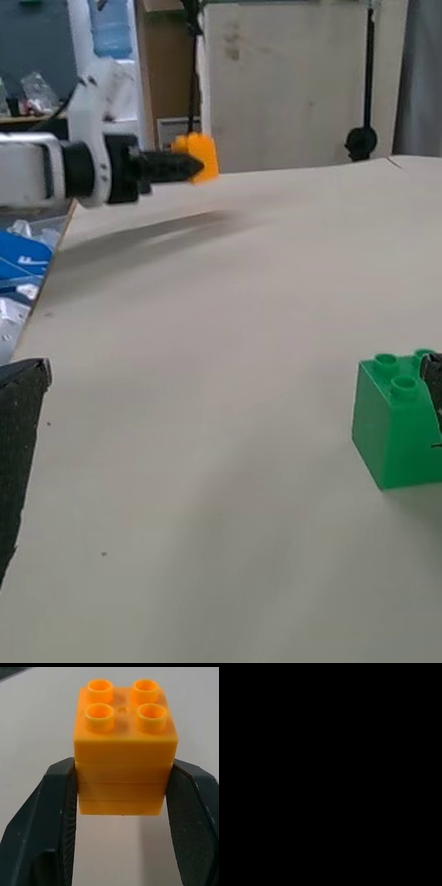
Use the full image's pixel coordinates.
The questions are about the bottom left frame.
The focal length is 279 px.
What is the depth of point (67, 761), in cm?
9.4
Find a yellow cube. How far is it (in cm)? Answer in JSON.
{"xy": [122, 745], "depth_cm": 8.4}
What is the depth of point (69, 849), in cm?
7.0
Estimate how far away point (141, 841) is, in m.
0.099
